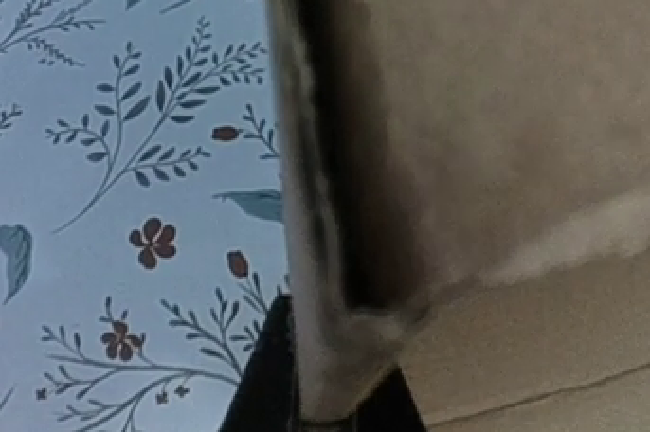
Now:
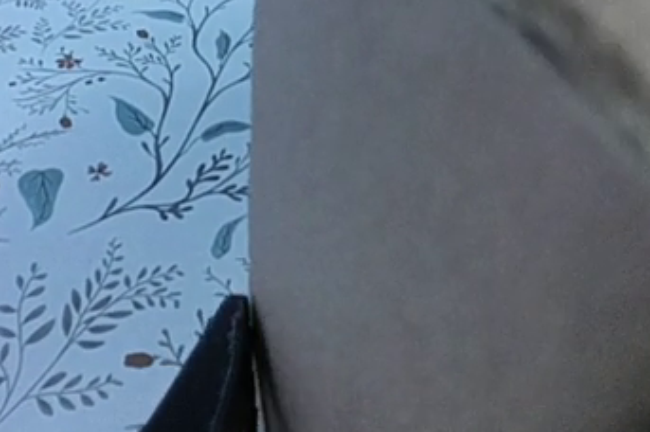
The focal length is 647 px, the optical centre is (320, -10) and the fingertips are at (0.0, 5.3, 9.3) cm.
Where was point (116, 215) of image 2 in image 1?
out of view
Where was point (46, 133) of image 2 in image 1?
out of view
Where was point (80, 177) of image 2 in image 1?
out of view
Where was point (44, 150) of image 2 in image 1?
out of view
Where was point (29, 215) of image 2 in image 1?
out of view
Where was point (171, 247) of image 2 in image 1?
[255, 25]
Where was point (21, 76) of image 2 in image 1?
out of view
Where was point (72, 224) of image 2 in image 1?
[164, 3]
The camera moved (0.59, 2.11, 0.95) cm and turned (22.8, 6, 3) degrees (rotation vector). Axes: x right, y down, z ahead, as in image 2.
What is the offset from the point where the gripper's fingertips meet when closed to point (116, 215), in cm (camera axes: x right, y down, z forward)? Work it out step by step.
Same point in image 1: out of view, so can't triangulate
Depth ≈ 23.4 cm
Right of the camera ≈ -7.9 cm
Down from the camera ≈ 8.8 cm
From the fingertips = (right, down, depth) − fingertips = (-7.9, 8.8, 23.4) − (0.0, 5.3, 9.3) = (-7.9, 3.5, 14.1) cm
Would the fingertips close on that exact spot? no
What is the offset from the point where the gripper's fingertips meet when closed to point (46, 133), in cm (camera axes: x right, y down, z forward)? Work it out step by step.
Same point in image 1: out of view, so can't triangulate
Depth ≈ 26.9 cm
Right of the camera ≈ -12.3 cm
Down from the camera ≈ 6.4 cm
From the fingertips = (right, down, depth) − fingertips = (-12.3, 6.4, 26.9) − (0.0, 5.3, 9.3) = (-12.3, 1.1, 17.6) cm
Would the fingertips close on that exact spot? no
